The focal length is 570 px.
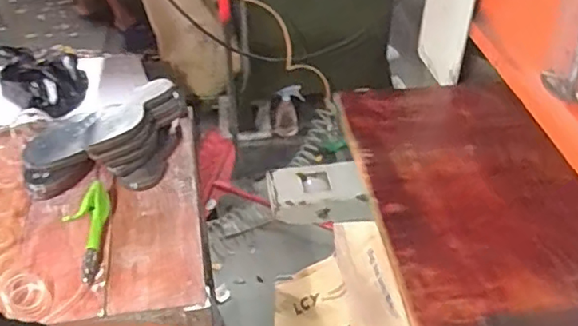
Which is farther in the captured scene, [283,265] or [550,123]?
[283,265]

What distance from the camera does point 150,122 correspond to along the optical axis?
1.04 m

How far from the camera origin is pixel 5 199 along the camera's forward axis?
1.00 metres

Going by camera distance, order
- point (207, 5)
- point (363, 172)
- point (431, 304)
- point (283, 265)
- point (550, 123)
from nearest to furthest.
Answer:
1. point (431, 304)
2. point (550, 123)
3. point (363, 172)
4. point (283, 265)
5. point (207, 5)

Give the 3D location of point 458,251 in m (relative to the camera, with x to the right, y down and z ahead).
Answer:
(0.180, 0.094, 0.608)

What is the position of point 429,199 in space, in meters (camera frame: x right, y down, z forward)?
(0.163, 0.042, 0.669)

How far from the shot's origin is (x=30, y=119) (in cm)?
117.2

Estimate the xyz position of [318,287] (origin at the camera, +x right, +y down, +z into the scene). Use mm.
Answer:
(84, 347, 1601)

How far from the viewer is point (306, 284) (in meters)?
1.62

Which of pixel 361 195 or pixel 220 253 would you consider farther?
pixel 220 253

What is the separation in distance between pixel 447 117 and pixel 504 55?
0.11 m

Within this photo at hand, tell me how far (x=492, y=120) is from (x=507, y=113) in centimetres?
2.5

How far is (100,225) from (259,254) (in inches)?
36.40

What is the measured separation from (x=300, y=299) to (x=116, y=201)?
0.74m

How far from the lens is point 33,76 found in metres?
2.06

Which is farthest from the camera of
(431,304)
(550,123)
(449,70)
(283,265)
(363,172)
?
(283,265)

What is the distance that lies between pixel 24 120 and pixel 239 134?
112.1 cm

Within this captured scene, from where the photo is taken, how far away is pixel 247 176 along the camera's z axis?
216.2 centimetres

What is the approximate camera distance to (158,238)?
94.1cm

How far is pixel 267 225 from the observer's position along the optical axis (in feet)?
6.23

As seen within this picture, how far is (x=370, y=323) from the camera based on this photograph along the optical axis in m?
1.35

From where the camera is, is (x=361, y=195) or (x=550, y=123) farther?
(x=361, y=195)

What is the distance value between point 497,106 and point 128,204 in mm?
628
